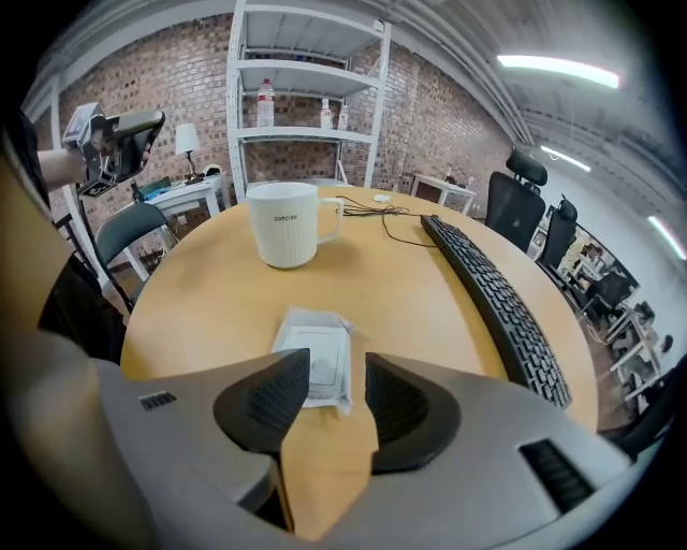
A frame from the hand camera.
Between the surface at x=446, y=202 and the surface at x=239, y=171, the one that comes first in depth is the surface at x=239, y=171.
Relative to the camera, the surface at x=423, y=132 sits at a depth of one hundred fifty-one centimetres.
The camera depth at the surface at x=453, y=255 is twenty-four centimetres.
Measured from the camera, the surface at x=244, y=170 is one hundred twelve centimetres away.
Measured from the camera, the surface at x=218, y=266 is twenty centimetres away.
The range from the camera to the surface at x=283, y=146 is one hundred twenty centimetres.
